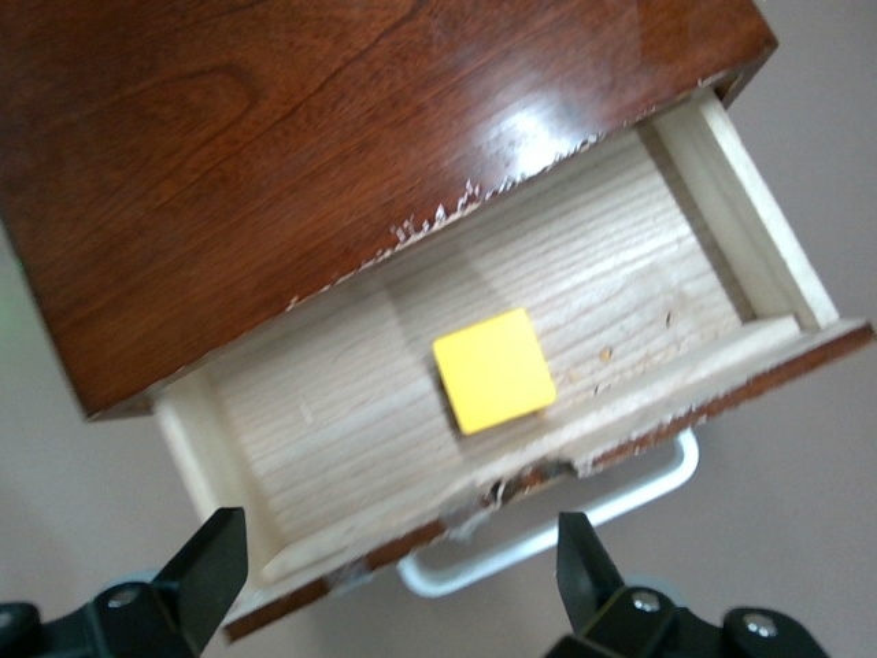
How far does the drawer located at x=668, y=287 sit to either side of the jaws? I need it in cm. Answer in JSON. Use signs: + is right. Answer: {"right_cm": 14.2}
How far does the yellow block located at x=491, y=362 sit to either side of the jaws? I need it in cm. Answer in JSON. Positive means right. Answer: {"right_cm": 3.6}
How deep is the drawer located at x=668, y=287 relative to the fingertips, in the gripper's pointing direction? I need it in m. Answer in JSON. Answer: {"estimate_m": 0.147}
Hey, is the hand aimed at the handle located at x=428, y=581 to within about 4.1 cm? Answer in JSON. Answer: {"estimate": false}
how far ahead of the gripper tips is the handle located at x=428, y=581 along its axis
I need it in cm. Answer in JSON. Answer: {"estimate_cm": 10.4}
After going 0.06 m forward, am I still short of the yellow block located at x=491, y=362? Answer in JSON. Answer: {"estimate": true}
